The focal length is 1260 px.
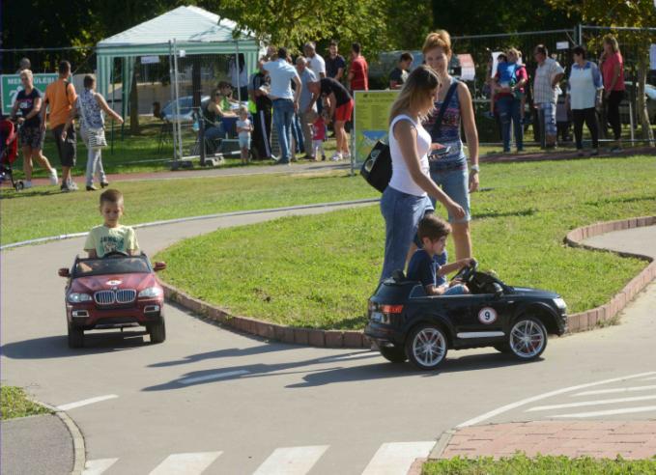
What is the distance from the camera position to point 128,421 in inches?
313

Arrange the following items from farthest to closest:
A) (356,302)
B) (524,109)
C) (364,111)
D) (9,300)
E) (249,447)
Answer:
(524,109)
(364,111)
(9,300)
(356,302)
(249,447)

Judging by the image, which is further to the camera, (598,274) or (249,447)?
(598,274)

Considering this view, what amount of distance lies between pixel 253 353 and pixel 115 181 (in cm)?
1679

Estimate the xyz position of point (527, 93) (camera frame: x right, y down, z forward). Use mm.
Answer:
(4575, -3320, 29000)

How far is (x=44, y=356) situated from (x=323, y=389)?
3.12m

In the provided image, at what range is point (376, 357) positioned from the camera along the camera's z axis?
938cm

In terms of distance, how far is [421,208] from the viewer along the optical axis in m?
9.35

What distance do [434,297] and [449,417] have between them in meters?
1.55

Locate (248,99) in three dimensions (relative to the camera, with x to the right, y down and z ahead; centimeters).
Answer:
(-185, -321, 2942)

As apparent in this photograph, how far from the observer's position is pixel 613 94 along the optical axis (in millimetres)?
25734

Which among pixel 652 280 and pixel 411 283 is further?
pixel 652 280

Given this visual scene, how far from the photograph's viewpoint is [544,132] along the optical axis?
2683cm

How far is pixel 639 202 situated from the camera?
16.3 m

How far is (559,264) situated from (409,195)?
3.26m

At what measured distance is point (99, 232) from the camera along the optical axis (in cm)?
1120

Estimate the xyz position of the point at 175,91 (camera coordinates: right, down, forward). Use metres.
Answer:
(-3.35, -3.22, 27.72)

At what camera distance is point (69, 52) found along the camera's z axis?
152ft

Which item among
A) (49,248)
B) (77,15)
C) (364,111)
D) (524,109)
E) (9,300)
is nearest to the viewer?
(9,300)

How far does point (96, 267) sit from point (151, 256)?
4.00 meters

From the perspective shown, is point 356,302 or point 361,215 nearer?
point 356,302

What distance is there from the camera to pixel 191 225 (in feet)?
58.8

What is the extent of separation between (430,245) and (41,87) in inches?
967
